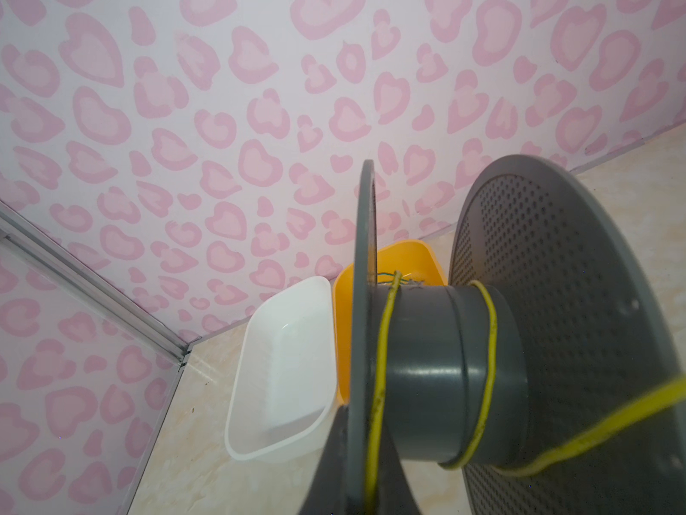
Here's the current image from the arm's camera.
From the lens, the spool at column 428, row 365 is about 4 inches away.
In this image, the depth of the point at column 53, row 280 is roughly 21 inches.
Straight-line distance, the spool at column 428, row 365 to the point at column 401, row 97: 17 inches.
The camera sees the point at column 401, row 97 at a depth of 17 inches.
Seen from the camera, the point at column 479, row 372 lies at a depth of 4 inches.
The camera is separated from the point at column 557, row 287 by 4 inches.
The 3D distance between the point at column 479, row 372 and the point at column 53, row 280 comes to 28 inches.
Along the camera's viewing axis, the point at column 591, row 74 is 17 inches out.
